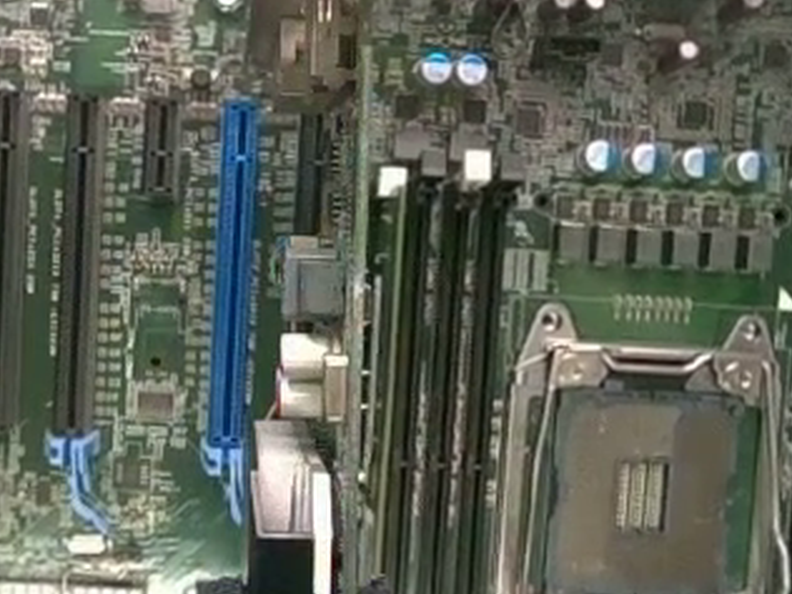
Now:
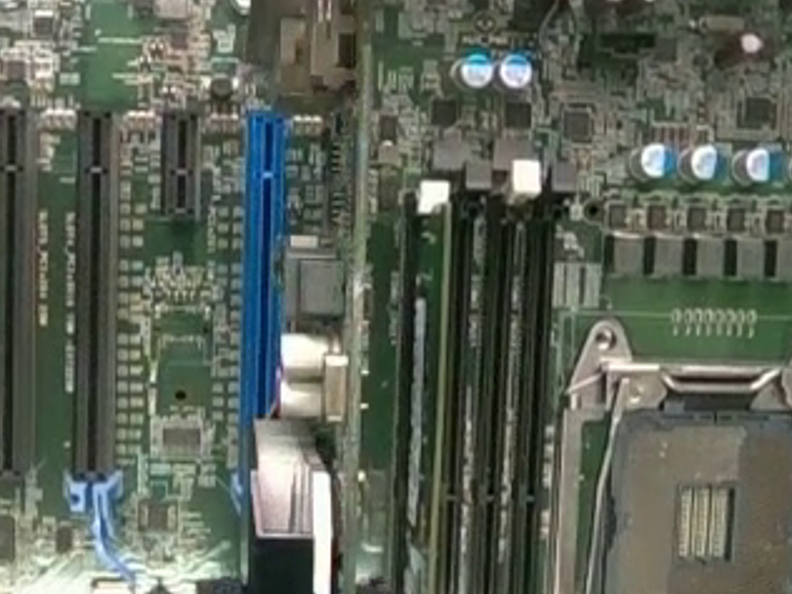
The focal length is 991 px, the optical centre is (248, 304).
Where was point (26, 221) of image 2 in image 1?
[17, 195]
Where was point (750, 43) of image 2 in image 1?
[688, 50]
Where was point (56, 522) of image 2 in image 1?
[36, 477]
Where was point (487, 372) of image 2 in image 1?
[440, 347]
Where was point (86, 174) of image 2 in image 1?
[74, 153]
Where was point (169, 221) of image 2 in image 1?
[149, 200]
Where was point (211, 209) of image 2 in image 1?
[188, 189]
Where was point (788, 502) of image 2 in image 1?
[719, 478]
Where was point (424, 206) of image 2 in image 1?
[383, 190]
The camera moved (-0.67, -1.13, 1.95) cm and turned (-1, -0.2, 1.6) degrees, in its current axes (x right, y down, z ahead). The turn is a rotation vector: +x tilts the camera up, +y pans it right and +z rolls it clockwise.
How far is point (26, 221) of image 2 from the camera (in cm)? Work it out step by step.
Same point in image 1: (17, 195)
Lens distortion: small
Without the rotation = (17, 195) rotated by (1, 0.2, -1.6) degrees = (17, 184)
Disparity in y = 184 - 221 = -37 px
Pixels from centre = 184 - 304 = -120 px
Depth = (focal length × move down - pixels from centre × move ahead) / disparity = (991 × (-1.13) - (-120) × 1.95) / (-37) = (-1119.83 - (-234)) / (-37) = -885.83 / (-37) = 23.9 cm
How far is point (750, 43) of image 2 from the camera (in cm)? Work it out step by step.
Same point in image 1: (688, 50)
Lens distortion: small
Without the rotation = (688, 50) rotated by (1, 0.2, -1.6) degrees = (687, 19)
Disparity in x = 687 - 750 = -63 px
Pixels from centre = 687 - 248 = 439 px
Depth = (focal length × move right - pixels from centre × move ahead) / disparity = (991 × (-0.67) - 439 × 1.95) / (-63) = (-663.97 - 856.05) / (-63) = -1520.02 / (-63) = 24.1 cm
